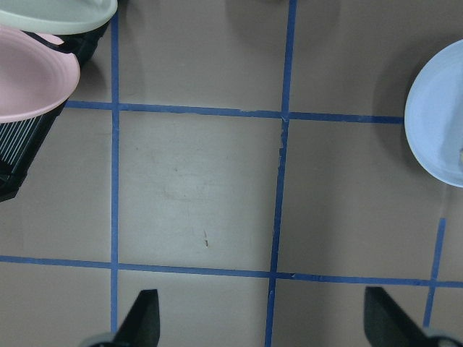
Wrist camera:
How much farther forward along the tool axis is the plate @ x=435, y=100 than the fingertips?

0.322 m from the fingertips.

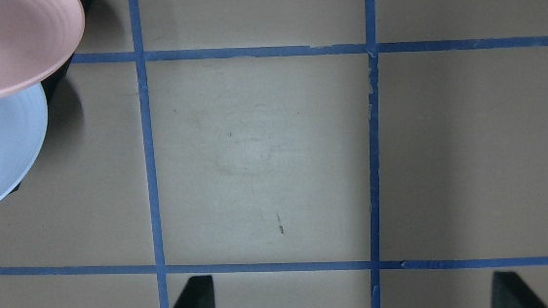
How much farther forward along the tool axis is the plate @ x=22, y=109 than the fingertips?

0.296 m from the fingertips.

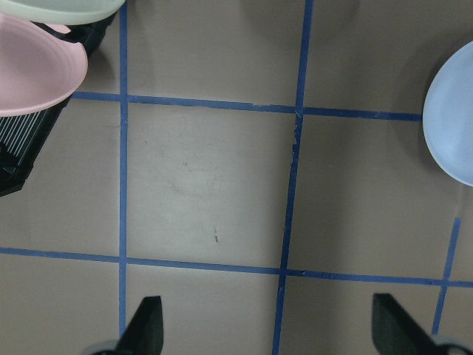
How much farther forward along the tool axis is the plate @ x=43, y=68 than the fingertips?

0.272 m from the fingertips.

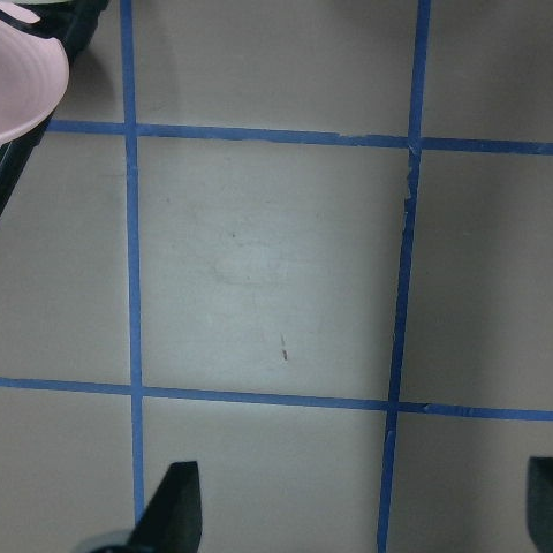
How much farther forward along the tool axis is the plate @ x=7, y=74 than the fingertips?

0.265 m from the fingertips.

